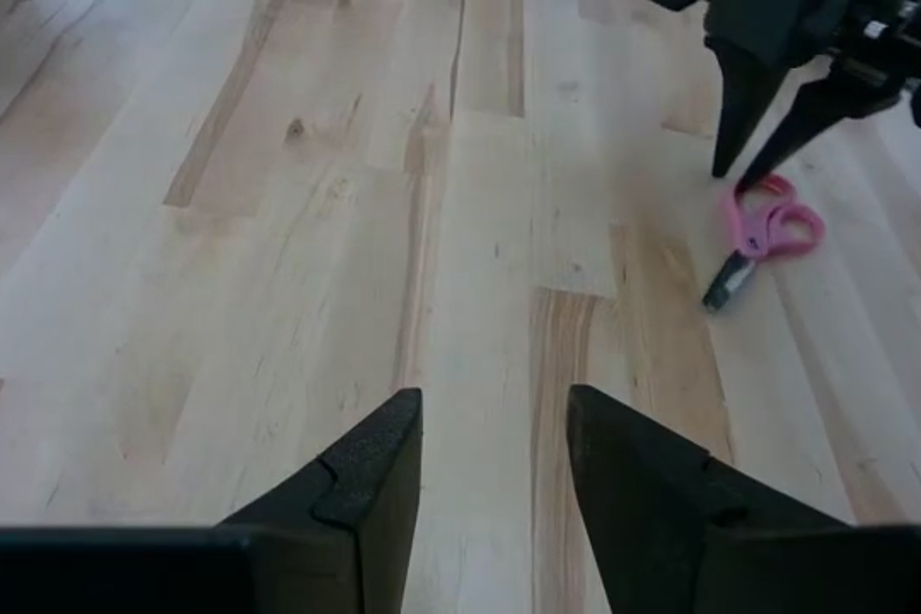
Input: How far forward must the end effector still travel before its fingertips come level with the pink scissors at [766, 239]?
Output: 195 mm from the fingertips.
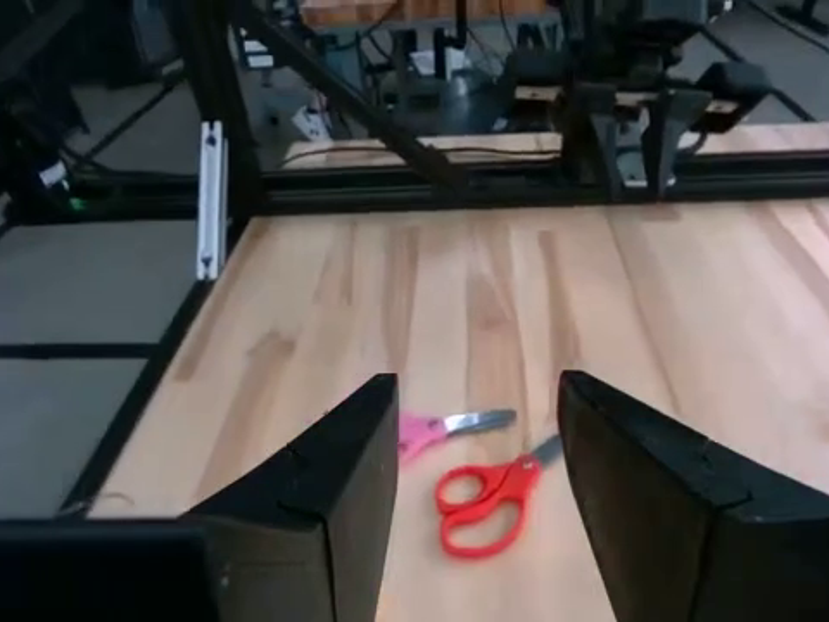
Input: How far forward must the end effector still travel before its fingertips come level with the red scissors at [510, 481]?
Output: 182 mm from the fingertips.
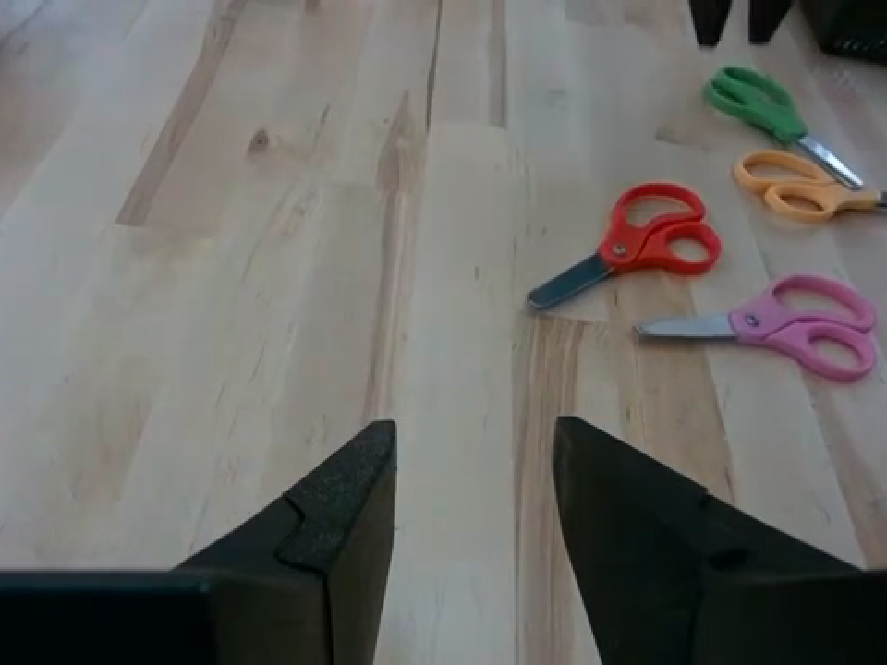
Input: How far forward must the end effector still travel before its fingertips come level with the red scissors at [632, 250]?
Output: 180 mm from the fingertips.
